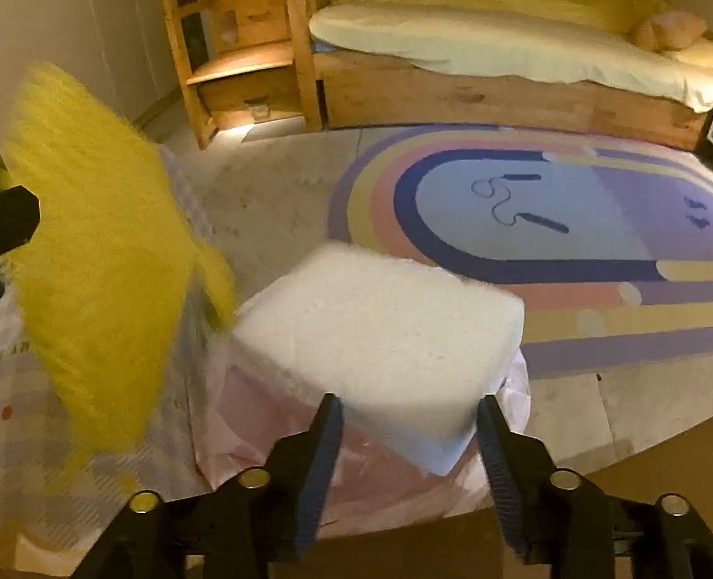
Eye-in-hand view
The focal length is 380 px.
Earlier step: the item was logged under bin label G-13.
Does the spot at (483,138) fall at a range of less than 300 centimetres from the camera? yes
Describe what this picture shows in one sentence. A black two-fingered gripper is at a white block resting on a pinkish plastic bag, with a fuzzy yellow item to the left and a colorful rug and wooden furniture in the background.
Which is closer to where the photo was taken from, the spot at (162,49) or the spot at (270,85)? the spot at (270,85)
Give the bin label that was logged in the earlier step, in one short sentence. The bin label logged was G-13.
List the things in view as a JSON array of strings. ["black gripper fingers", "white block", "pinkish plastic bag", "fuzzy yellow item", "checked cloth", "colorful striped rug", "wooden bed frame", "light-colored mattress", "wooden steps", "floor"]
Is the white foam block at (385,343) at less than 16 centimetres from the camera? yes
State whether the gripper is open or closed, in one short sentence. The gripper is open, with its two fingers apart.
